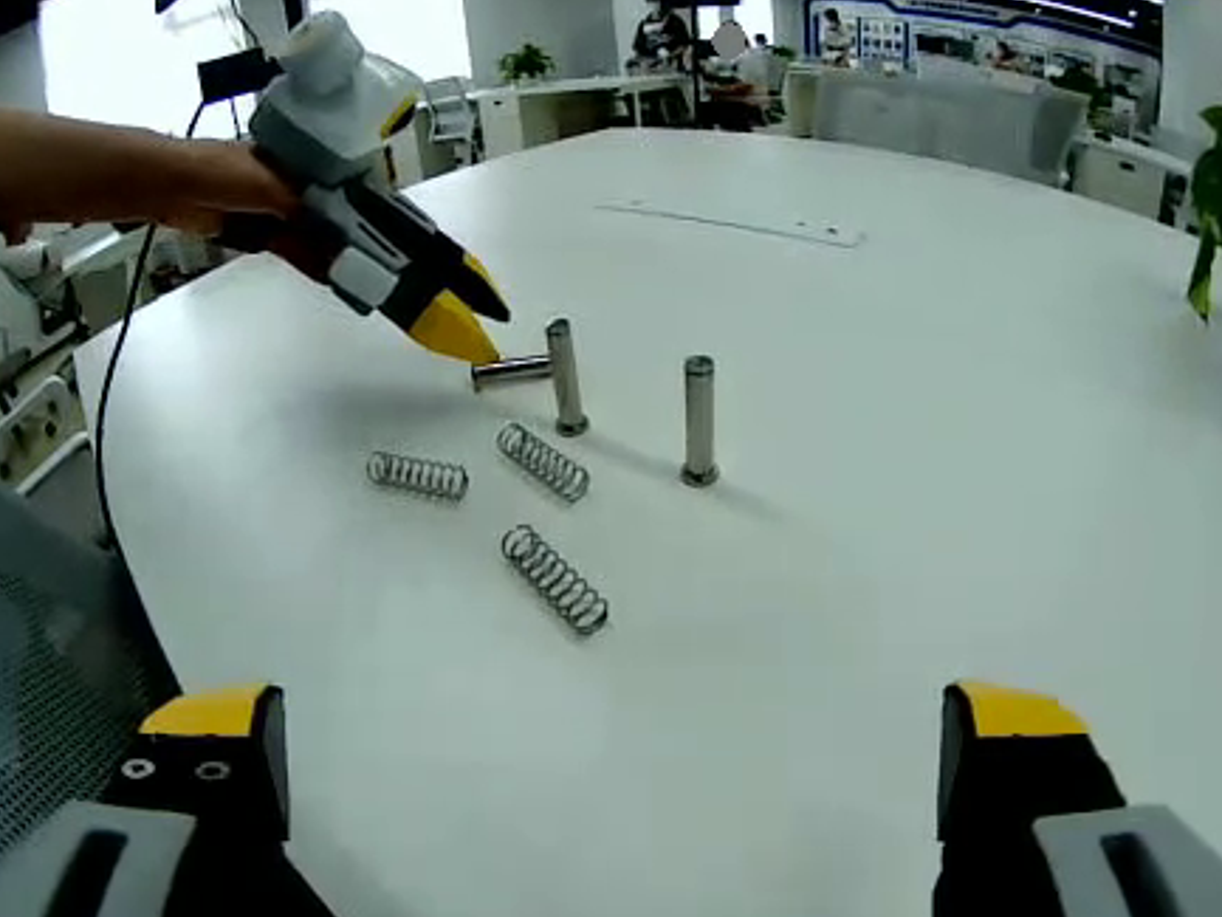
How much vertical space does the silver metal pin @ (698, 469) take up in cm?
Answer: 5.6 centimetres
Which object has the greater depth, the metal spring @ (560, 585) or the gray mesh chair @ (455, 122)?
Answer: the gray mesh chair
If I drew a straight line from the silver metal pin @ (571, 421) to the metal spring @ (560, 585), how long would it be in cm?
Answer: 10.5 centimetres
